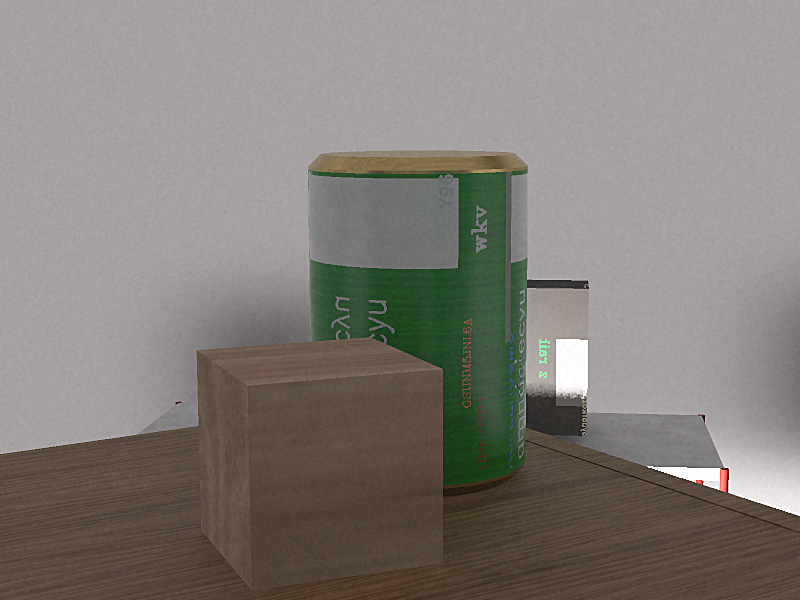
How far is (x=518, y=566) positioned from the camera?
1.200ft

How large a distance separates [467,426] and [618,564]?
0.08 metres

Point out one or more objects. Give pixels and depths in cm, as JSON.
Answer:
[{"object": "block", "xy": [320, 459], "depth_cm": 35.0}]

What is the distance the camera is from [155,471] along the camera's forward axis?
0.46 m

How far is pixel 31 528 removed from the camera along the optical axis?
40.0cm

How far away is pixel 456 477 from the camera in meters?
0.43

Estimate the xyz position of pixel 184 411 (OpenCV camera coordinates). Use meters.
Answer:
(-0.259, 0.134, 1.590)

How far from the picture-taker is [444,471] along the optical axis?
0.43 metres

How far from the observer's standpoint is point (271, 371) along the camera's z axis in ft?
1.18

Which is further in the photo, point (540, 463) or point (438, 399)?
point (540, 463)

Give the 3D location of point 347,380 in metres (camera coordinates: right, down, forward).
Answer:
(-0.014, 0.021, 0.350)

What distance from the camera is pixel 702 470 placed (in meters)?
1.33

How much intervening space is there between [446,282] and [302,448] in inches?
3.60

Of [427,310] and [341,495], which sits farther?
[427,310]

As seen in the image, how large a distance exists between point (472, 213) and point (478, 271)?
1.9cm

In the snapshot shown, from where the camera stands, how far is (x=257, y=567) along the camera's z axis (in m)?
0.35

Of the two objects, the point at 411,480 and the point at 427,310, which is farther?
the point at 427,310

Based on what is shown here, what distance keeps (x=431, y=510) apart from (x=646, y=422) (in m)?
1.20
